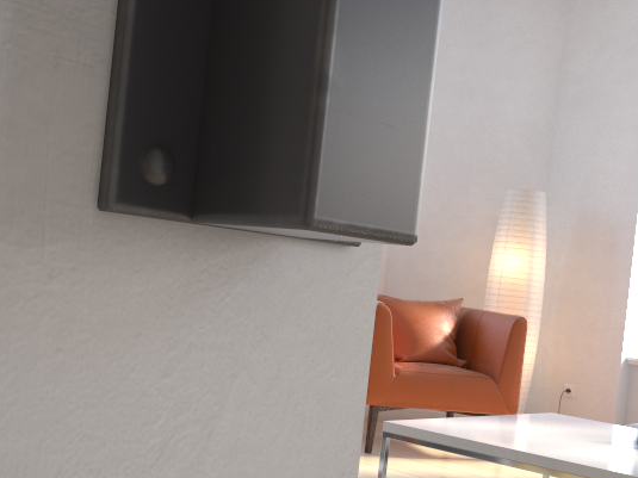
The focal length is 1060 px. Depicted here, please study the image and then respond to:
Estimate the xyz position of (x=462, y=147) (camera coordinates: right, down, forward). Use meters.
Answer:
(0.93, -0.59, 6.89)

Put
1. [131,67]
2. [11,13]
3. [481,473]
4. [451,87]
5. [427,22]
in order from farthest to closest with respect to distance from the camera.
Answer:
[451,87]
[481,473]
[427,22]
[131,67]
[11,13]

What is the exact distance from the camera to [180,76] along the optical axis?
0.33m

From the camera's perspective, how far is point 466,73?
272 inches

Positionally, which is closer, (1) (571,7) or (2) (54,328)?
(2) (54,328)

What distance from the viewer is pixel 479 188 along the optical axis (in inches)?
271

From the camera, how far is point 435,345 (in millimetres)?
5833

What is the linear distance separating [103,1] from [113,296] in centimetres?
9

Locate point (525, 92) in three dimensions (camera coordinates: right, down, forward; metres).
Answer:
(1.34, -0.95, 6.92)

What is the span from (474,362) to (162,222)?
5.71 meters

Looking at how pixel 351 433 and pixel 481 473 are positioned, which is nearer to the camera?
pixel 351 433

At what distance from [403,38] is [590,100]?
670cm

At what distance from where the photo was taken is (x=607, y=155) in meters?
6.64

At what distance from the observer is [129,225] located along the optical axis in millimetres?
328

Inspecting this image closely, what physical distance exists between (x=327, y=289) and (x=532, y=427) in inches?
136

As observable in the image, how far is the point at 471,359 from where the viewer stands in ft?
19.6

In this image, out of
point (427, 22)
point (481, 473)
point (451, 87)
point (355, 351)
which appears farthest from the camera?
point (451, 87)

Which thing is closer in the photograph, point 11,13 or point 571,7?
point 11,13

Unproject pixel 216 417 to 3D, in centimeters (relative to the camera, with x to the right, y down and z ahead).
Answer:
(-3, 6, 36)

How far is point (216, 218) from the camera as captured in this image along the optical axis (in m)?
0.33

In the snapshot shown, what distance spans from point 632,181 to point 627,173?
63 mm

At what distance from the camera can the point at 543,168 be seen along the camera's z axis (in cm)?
691

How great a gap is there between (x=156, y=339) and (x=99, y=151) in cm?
6
